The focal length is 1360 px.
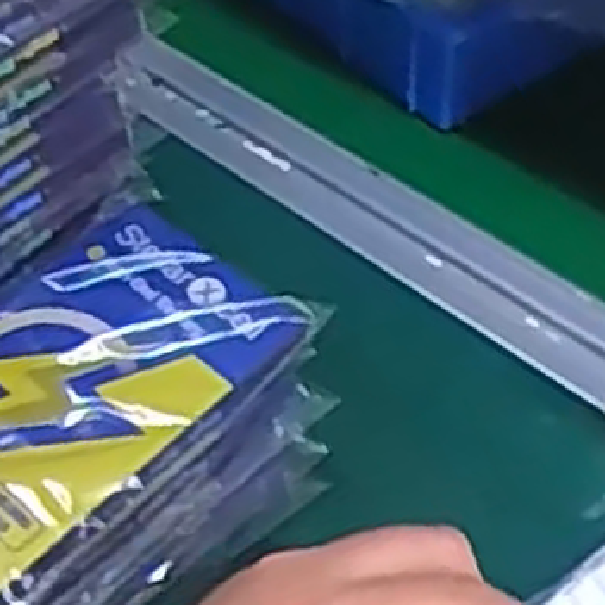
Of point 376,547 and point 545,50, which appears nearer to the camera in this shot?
point 376,547

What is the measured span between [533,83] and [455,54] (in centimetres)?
6.8

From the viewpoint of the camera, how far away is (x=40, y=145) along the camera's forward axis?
42.3 cm

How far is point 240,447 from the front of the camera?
445 mm

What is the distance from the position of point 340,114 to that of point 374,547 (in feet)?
1.04

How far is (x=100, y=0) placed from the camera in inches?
15.35

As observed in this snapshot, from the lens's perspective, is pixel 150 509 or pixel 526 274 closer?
pixel 150 509

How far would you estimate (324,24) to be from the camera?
2.018ft

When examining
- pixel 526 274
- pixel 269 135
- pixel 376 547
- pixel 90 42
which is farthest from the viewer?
pixel 269 135

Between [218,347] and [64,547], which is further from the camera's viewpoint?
[218,347]

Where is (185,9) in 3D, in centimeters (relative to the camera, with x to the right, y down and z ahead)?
(-5.6, -14.0, 63.9)

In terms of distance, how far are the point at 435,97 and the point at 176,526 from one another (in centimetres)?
25.0

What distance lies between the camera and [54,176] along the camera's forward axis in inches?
17.09

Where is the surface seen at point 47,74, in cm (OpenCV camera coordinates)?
(-7.7, -6.9, 40.5)

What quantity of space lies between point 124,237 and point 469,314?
166mm

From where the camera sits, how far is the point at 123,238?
0.45 m

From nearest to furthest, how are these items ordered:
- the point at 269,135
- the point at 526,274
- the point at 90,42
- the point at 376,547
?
the point at 376,547 → the point at 90,42 → the point at 526,274 → the point at 269,135

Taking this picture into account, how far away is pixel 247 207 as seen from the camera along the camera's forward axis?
0.58m

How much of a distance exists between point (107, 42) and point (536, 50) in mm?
245

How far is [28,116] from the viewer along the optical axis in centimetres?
41.1

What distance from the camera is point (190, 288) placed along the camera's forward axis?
435mm

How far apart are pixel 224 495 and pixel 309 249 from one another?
0.15 metres

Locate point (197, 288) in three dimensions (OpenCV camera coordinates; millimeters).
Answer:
(-34, -4, 435)
